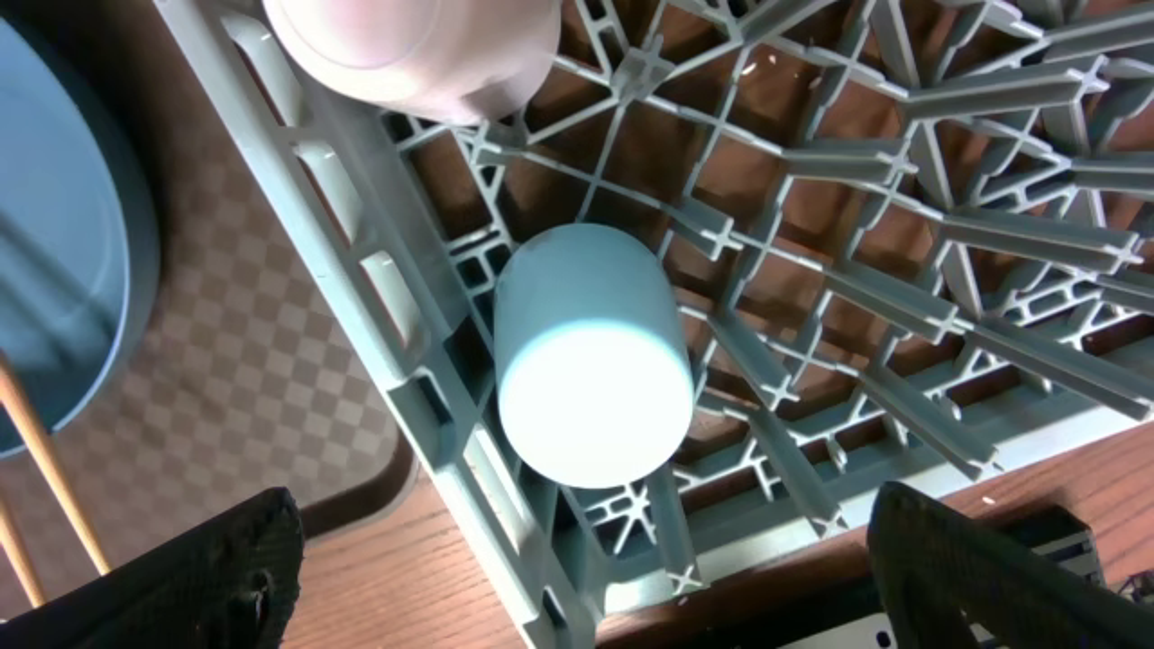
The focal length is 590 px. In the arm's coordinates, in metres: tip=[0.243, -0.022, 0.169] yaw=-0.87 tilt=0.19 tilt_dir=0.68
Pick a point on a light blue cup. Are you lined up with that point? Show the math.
Light blue cup: at (595, 379)
Spot straight below the gripper: (571, 382)
Offset right in the picture ≈ 0.007 m
Offset up in the picture ≈ 0.001 m
Picture right, in the arm's axes = (cos(yaw), sin(yaw)) = (cos(-0.87), sin(-0.87)) = (0.645, -0.764)
Picture up, in the arm's axes = (-sin(yaw), cos(yaw)) = (0.764, 0.645)
Move = offset right × picture right + offset up × picture up = 0.007 × (0.645, -0.764) + 0.001 × (0.764, 0.645) = (0.005, -0.005) m
Target = tip + move = (0.243, -0.022) + (0.005, -0.005) = (0.248, -0.027) m
Distance to move = √(0.005² + (-0.005)²) = 0.007 m
Lined up (within 0.02 m)? 0.007 < 0.02, so yes
